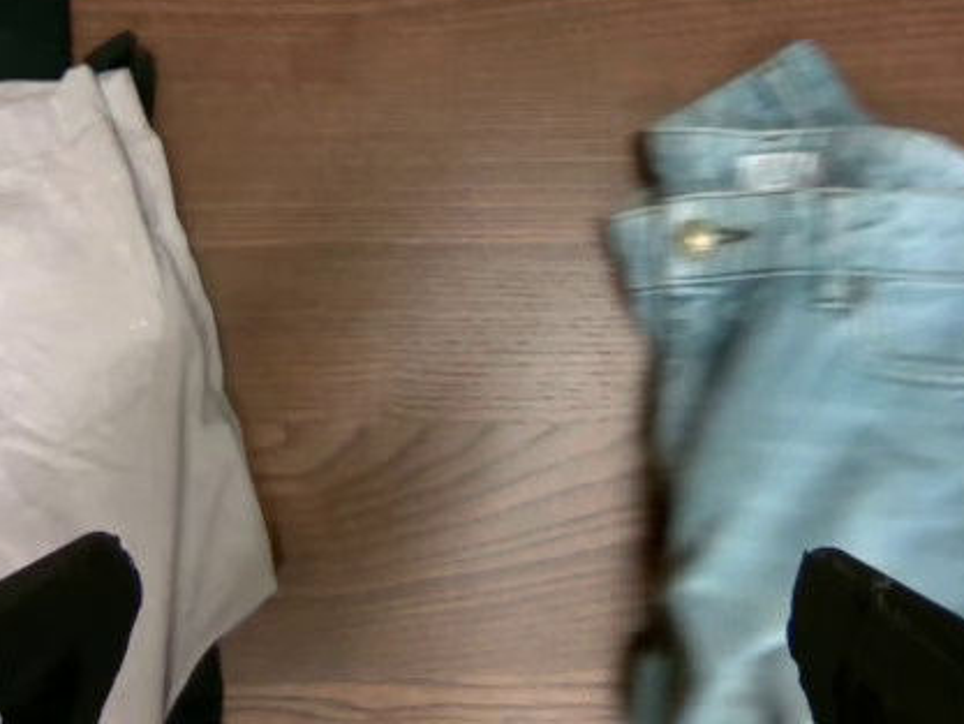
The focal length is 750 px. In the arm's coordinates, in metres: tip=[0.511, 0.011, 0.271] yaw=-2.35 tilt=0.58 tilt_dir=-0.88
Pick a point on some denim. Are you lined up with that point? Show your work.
Denim: at (881, 431)
Spot straight below the gripper: (425, 443)
Offset right in the picture ≈ 0.216 m
Offset up in the picture ≈ 0.008 m
Picture right, in the arm's axes = (cos(yaw), sin(yaw)) = (cos(-2.35), sin(-2.35)) = (-0.703, -0.711)
Picture up, in the arm's axes = (-sin(yaw), cos(yaw)) = (0.711, -0.703)
Move = offset right * picture right + offset up * picture up = 0.216 * (-0.703, -0.711) + 0.008 * (0.711, -0.703) = (-0.146, -0.159) m
Target = tip + move = (0.511, 0.011) + (-0.146, -0.159) = (0.365, -0.148) m
Distance to move = sqrt((-0.146)^2 + (-0.159)^2) = 0.216 m
Lined up (within 0.02 m)? 0.216 >= 0.02, so no
